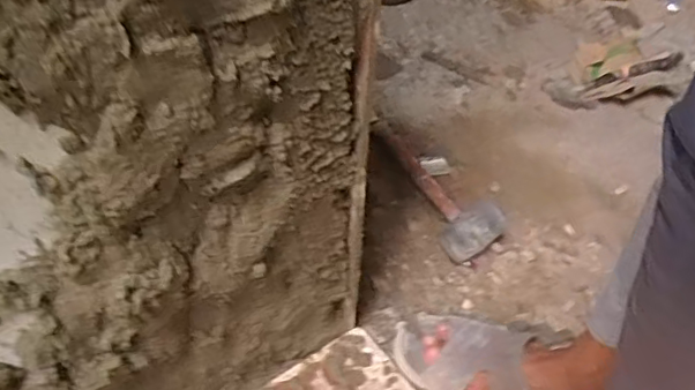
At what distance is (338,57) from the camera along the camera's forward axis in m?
0.49

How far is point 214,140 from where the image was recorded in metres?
0.47

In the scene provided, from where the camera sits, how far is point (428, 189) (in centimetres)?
102.8

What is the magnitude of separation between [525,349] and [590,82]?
63.5cm

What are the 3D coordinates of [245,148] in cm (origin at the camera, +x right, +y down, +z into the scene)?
(-7.6, -3.5, 49.5)

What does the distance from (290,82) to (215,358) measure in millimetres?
367

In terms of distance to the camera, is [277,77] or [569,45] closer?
[277,77]

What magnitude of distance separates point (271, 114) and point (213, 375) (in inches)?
14.46

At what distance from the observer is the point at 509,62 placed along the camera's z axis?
1.32 m

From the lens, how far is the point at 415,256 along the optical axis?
0.99 m

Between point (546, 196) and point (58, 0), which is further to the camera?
point (546, 196)

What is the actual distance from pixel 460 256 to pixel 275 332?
324 mm

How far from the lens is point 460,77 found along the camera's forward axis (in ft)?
4.21

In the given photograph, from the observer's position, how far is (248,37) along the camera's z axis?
16.67 inches

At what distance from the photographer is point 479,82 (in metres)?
1.27

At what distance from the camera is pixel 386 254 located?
3.223ft

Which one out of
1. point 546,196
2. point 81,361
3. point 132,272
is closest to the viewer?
point 132,272

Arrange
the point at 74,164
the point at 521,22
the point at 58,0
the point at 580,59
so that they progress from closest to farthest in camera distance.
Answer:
the point at 58,0, the point at 74,164, the point at 580,59, the point at 521,22

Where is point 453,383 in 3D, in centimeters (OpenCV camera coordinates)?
(12.6, 22.6, 79.1)

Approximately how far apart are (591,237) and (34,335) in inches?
31.67

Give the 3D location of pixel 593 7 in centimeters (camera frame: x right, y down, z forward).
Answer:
(55.3, -42.1, 148.5)

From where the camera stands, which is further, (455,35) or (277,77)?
(455,35)

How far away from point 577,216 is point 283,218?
631 mm
